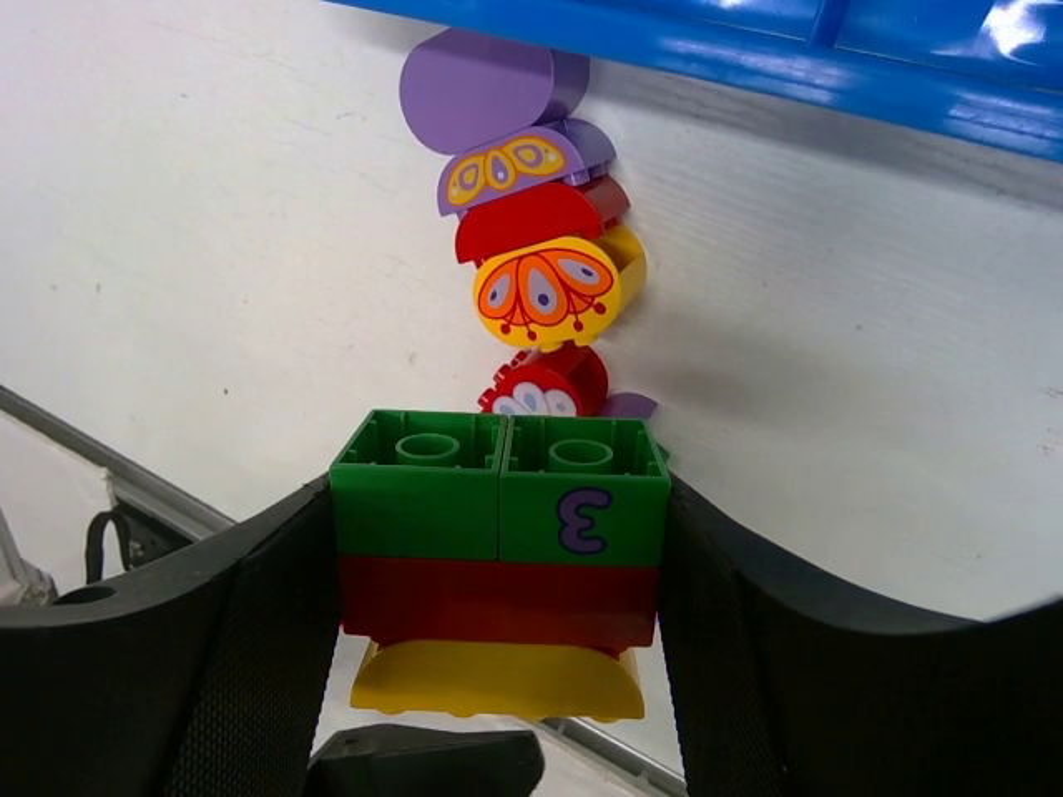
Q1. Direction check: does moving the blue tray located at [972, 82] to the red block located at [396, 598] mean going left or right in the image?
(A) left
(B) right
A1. (A) left

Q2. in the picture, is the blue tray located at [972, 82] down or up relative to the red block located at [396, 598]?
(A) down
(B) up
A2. (B) up

